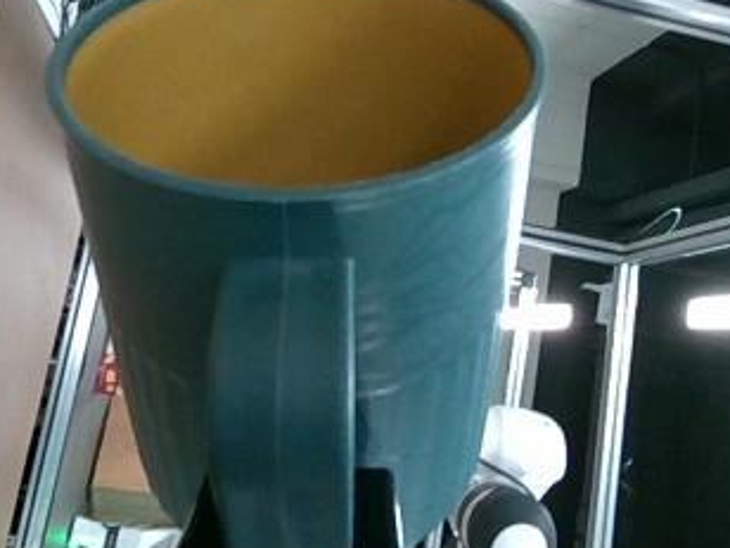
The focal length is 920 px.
### In the actual world, pixel (596, 520) is how far from pixel (373, 112), in cm? No need to be exact. Just the number.
180

### What's the depth of pixel (529, 69) in this frame, in cm? No need to be exact. Just the number.
15

### Please determine how far apart pixel (652, 17) and pixel (484, 72) are. (Unit: cm) No need to be exact. Just the number.
68

### Checking: how far is pixel (596, 520) from my camera right now, in cm? No need to be exact. Just the number.
186

### What distance separates pixel (484, 72) from the camera, in cm? No need to be exact. Just the number.
17

